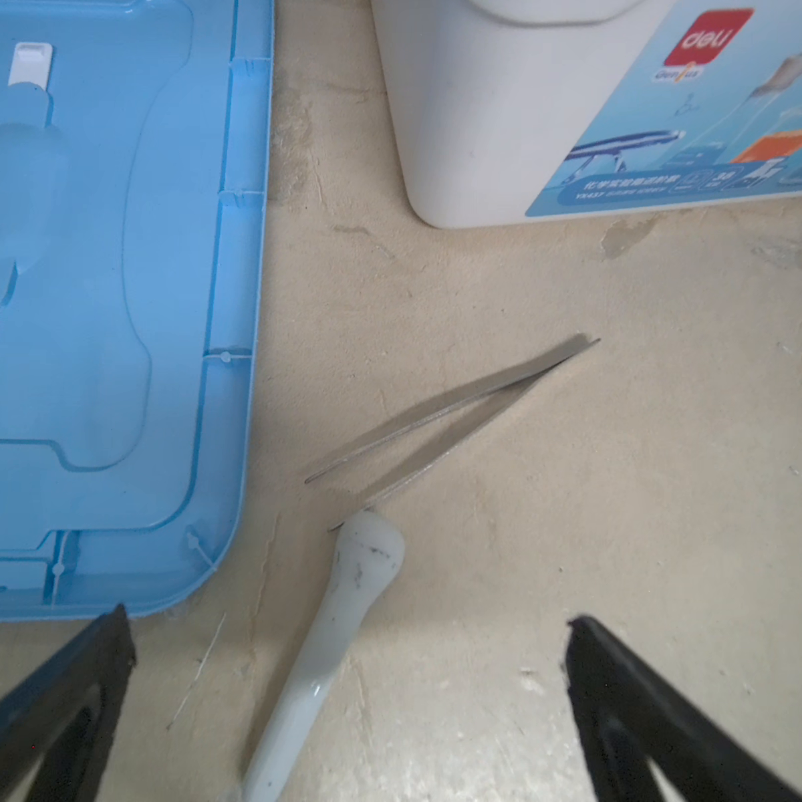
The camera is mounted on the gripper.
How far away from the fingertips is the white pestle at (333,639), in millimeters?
It measures 68 millimeters.

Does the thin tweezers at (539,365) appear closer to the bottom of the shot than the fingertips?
No.

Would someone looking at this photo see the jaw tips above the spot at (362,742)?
Yes.

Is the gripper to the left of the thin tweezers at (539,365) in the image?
Yes

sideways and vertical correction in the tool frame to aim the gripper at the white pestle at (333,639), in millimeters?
It's 3 millimeters left and 54 millimeters down in the gripper's frame.

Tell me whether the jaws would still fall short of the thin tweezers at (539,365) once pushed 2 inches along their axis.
Yes

